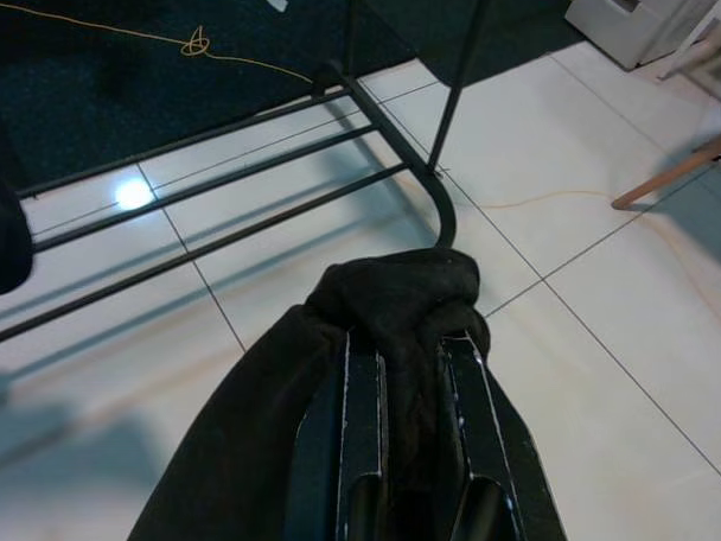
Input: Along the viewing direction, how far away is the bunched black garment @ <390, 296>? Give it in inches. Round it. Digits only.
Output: 4
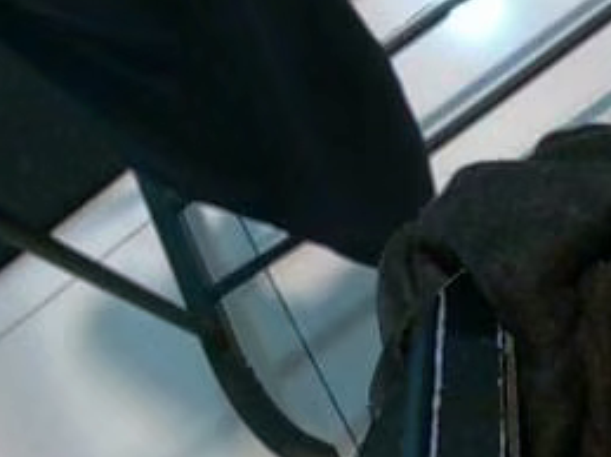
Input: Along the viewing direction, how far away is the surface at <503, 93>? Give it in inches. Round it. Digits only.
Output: 34
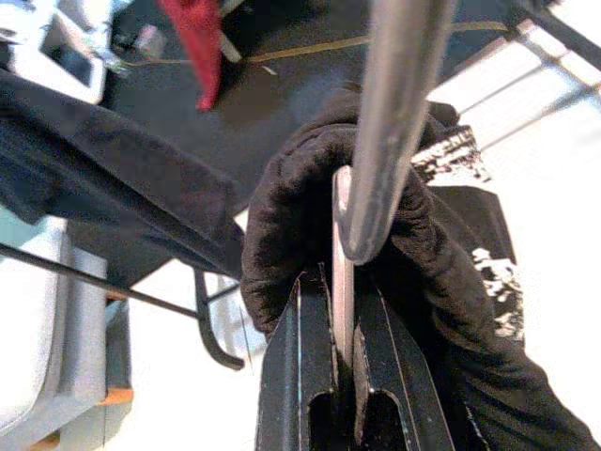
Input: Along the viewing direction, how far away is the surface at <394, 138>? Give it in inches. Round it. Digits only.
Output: 2
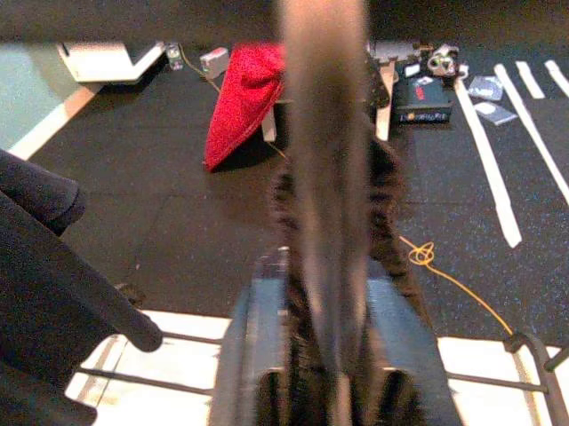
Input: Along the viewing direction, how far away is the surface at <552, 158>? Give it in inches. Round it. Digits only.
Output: 49
